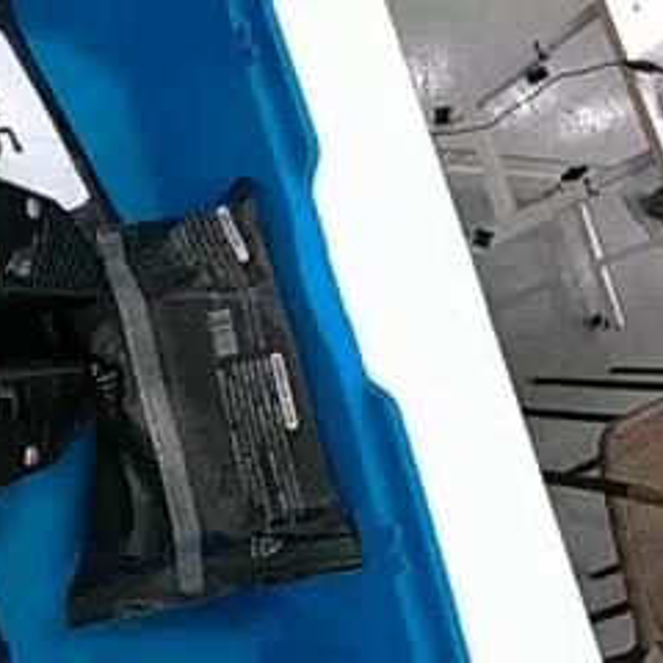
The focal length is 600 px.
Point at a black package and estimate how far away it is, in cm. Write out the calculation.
Pixel: (222, 517)
Endpoints: (138, 225), (218, 595)
Apparent size = sqrt((218 - 138)^2 + (595 - 225)^2) = 379 px
True size ≈ 11.4 cm
Depth = focal length * true size / apparent size = 600 * 11.4 / 379 = 18.0 cm
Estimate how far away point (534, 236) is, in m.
1.955
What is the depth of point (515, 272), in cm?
182.6
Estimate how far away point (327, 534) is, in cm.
18.1
